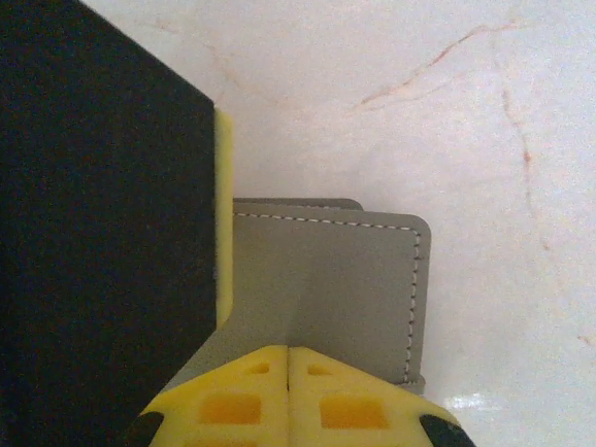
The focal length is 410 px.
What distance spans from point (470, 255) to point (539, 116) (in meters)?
0.038

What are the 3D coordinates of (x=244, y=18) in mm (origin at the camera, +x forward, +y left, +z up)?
(108, 14, 55)

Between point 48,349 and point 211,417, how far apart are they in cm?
3.7

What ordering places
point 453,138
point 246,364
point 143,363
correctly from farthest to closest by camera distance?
1. point 453,138
2. point 246,364
3. point 143,363

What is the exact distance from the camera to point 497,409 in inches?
3.98

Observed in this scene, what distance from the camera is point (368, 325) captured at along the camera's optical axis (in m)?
0.087

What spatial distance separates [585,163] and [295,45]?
7.8cm

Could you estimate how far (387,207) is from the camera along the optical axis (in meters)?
0.104

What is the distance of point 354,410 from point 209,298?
0.033m

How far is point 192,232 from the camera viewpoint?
0.060m

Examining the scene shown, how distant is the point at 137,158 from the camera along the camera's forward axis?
0.050 metres

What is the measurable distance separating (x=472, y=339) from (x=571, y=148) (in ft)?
0.173

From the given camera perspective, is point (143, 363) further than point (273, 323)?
No

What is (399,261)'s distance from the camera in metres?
0.087

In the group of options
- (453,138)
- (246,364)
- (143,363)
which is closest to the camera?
(143,363)

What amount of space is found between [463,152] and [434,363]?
0.053 m

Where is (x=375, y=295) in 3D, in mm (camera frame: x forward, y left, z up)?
(86, -16, -15)

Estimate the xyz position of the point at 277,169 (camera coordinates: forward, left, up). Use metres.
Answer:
(0.107, 0.005, 0.014)

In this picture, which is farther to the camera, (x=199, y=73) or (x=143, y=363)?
(x=199, y=73)

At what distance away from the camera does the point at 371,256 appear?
0.283ft

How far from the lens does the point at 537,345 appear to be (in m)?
0.100

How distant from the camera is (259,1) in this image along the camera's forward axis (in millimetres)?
108
